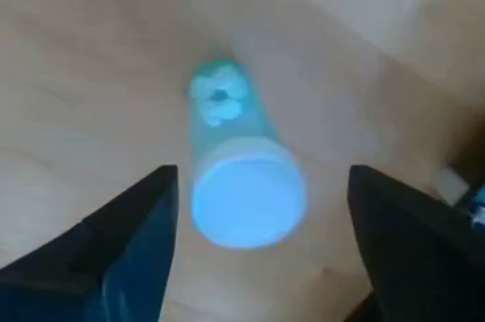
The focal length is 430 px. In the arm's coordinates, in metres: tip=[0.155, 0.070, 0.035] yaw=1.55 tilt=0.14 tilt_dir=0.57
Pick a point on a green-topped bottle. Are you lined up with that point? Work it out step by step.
Green-topped bottle: at (240, 169)
Where the gripper would land: (273, 176)
Error right in the image: about -0.009 m
Error up in the image: about 0.012 m
Image right, in the arm's axes = (cos(yaw), sin(yaw)) = (cos(1.55), sin(1.55)) = (0.021, 1.000)
Image up, in the arm's axes = (-sin(yaw), cos(yaw)) = (-1.000, 0.021)
Move = error right * image right + error up * image up = -0.009 * (0.021, 1.000) + 0.012 * (-1.000, 0.021) = (-0.012, -0.009) m
New position = tip + move = (0.155, 0.070) + (-0.012, -0.009) = (0.143, 0.061) m
Distance to move = sqrt((-0.012)^2 + (-0.009)^2) = 0.015 m
Lined up (within 0.02 m)? 0.015 < 0.02, so yes
